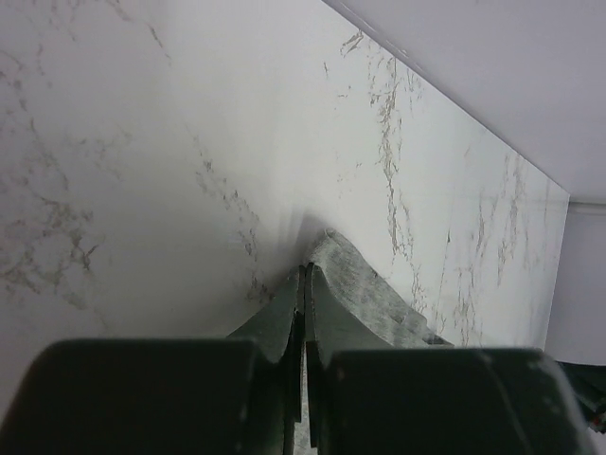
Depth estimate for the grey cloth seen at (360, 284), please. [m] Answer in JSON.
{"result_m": 0.181}
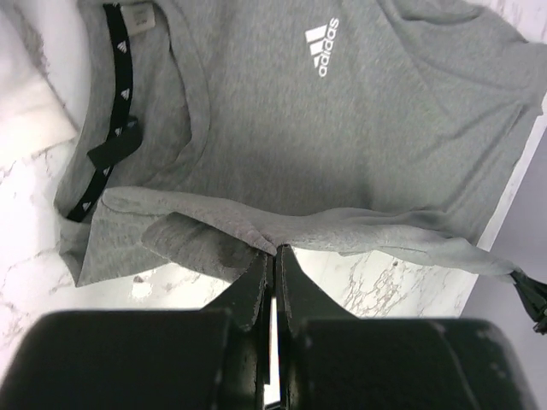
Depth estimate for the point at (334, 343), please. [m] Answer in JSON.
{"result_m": 0.031}
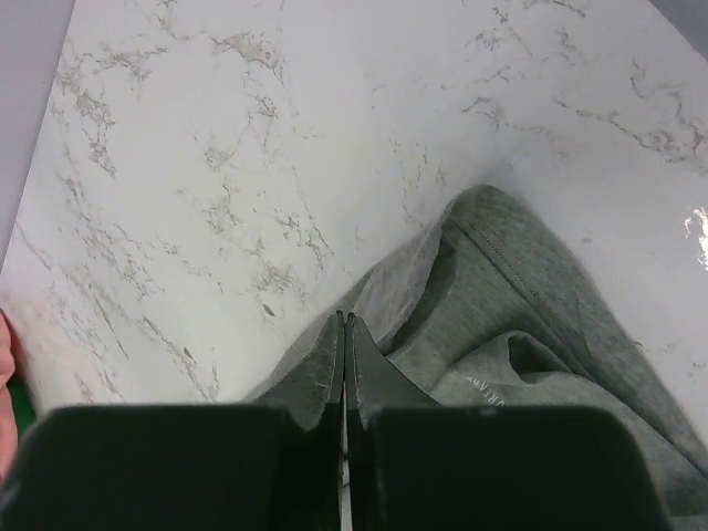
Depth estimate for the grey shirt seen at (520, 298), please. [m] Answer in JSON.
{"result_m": 0.218}
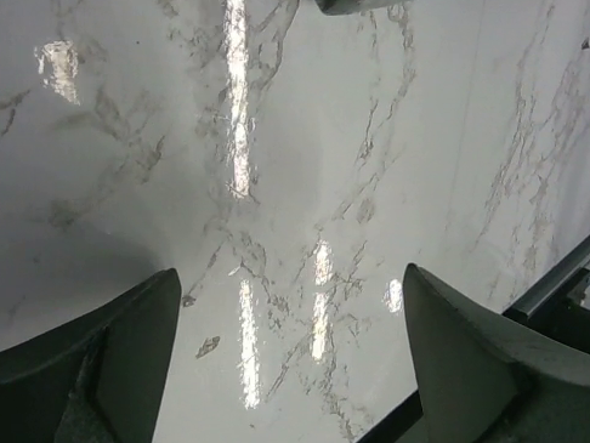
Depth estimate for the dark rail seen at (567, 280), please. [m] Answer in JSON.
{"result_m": 0.554}
